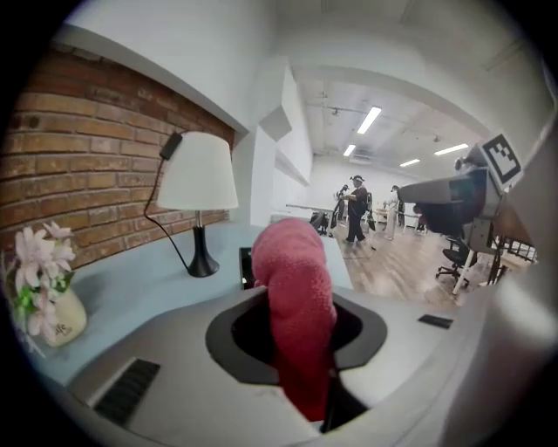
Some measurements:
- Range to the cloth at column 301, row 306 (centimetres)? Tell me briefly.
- Estimated at 6.5 cm.
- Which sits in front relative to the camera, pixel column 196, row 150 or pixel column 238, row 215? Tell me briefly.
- Pixel column 196, row 150 is closest.
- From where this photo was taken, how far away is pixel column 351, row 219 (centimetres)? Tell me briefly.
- Somewhere near 289.6 cm.
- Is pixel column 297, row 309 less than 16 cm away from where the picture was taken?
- Yep
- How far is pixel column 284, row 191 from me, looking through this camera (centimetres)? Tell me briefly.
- I'd estimate 240.6 cm.
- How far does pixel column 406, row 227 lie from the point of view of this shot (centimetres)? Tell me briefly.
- About 428.8 cm from the camera.
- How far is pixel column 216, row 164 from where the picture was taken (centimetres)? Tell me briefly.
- The camera is 25.8 cm from pixel column 216, row 164.
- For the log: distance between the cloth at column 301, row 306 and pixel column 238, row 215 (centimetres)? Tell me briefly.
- They're about 96.0 cm apart.
